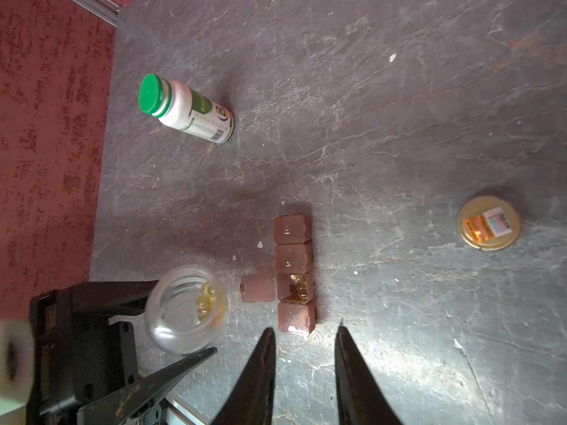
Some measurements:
Question: Tell me which of the point at (534,157) and the point at (22,72) sits nearer to the lens.
(1) the point at (534,157) (2) the point at (22,72)
Answer: (1)

Question: With the point at (85,369) as zero, what's the depth of the point at (382,244)?
(1) 4.9 centimeters (2) 3.3 centimeters
Answer: (1)

Question: distance camera the point at (179,20)
(1) 86.2 centimeters (2) 44.9 centimeters
Answer: (2)

Question: Using depth, how far is the point at (534,157) from the point at (80,311)?
(1) 65.1 centimeters (2) 34.2 centimeters
Answer: (2)

